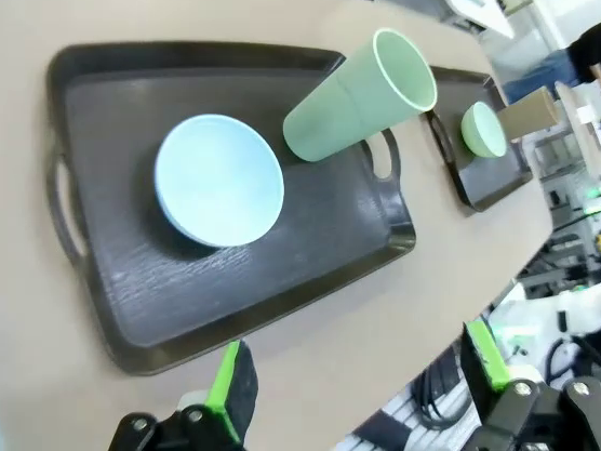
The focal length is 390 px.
**Question:** Starting from the tray seen at (171, 299), which way in the image do you go to reach the pale blue bowl seen at (217, 170): up or down?
**Answer:** up

**Question:** In terms of the image's left and right, which way does the light green cup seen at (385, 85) go to reach the pale blue bowl seen at (217, 170)?
**Answer:** left

**Question:** Check this for me: is the light green cup narrower than 16 cm?
**Answer:** yes

**Question:** Where is the tray seen at (171, 299) relative to the light green cup in the image, left or right?
**Answer:** left

